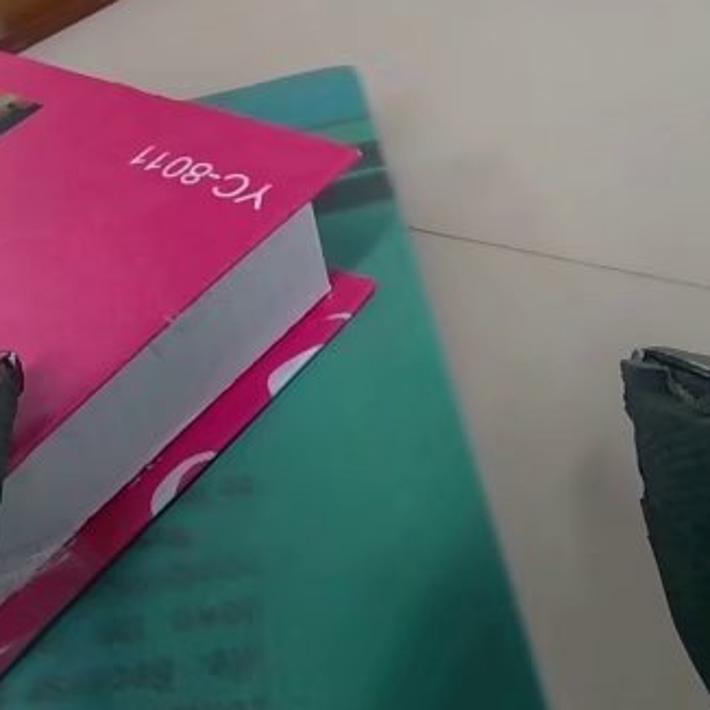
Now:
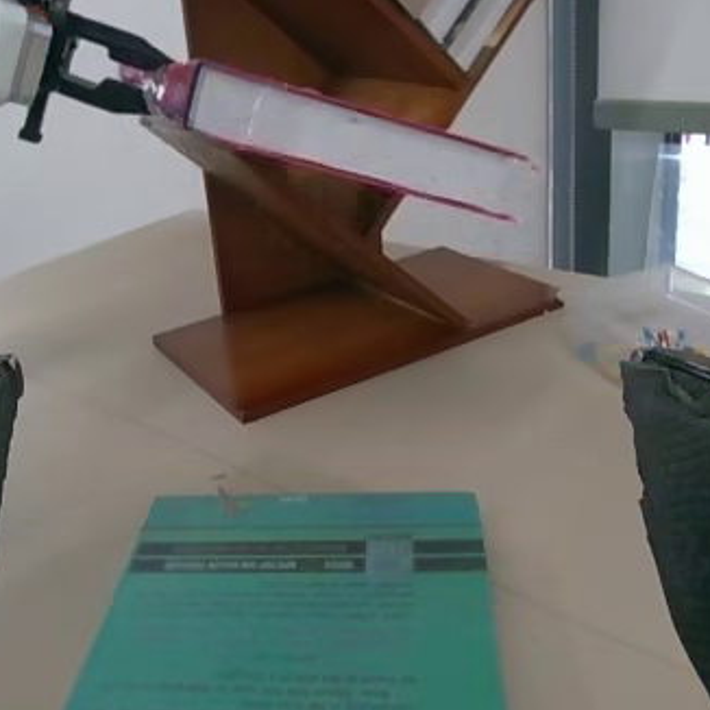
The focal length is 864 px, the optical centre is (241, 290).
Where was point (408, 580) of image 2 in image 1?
hidden
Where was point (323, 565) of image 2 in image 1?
hidden
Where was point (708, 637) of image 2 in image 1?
on the gripper
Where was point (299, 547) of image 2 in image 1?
hidden
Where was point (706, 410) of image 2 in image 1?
on the gripper
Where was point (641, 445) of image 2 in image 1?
on the gripper
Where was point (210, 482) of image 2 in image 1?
out of view
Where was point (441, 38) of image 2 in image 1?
out of view
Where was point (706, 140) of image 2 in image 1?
out of view
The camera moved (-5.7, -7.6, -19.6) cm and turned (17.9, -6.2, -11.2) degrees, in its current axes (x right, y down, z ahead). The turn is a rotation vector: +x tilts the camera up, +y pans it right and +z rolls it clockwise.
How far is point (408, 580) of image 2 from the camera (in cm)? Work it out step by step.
Match in image 1: hidden, so can't triangulate
Depth ≈ 36.8 cm
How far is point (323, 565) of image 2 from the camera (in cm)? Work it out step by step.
Match in image 1: hidden, so can't triangulate
Depth ≈ 38.3 cm
